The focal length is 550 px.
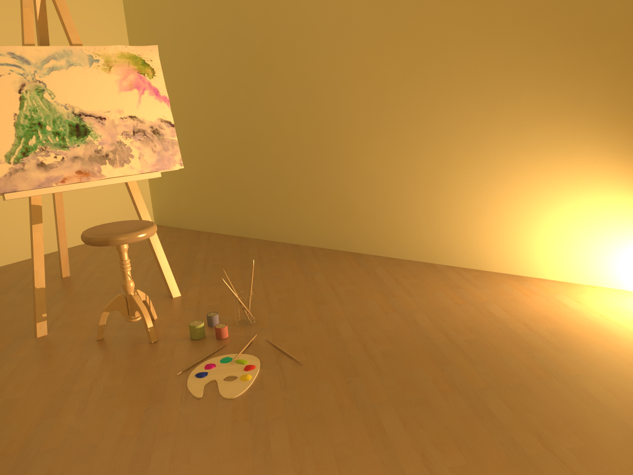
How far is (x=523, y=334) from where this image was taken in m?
2.49

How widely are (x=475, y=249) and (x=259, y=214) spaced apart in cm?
178

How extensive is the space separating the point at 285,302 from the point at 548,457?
5.46 feet

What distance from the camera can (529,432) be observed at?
1.80 meters

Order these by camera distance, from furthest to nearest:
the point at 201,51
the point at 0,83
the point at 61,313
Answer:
1. the point at 201,51
2. the point at 61,313
3. the point at 0,83

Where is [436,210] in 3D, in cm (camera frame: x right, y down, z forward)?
(76, -17, 345)

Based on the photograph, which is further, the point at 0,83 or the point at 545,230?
the point at 545,230

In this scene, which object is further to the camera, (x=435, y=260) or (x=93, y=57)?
(x=435, y=260)

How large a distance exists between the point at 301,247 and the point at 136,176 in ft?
4.77

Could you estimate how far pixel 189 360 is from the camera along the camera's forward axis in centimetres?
245

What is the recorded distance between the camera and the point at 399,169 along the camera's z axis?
354 cm

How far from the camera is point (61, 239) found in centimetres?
363

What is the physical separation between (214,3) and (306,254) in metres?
2.02

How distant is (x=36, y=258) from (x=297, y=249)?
5.96 ft

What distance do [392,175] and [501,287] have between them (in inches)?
39.8

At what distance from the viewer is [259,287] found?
3.33 m

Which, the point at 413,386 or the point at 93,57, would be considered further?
the point at 93,57

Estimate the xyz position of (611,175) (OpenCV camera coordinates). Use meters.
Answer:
(1.52, -0.32, 2.82)

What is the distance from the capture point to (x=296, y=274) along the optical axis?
3512mm

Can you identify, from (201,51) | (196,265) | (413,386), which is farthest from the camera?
(201,51)

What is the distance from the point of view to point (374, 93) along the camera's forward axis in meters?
3.51

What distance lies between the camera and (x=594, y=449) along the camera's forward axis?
1.69 metres

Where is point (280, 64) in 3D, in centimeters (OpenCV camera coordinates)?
(-25, -123, 390)
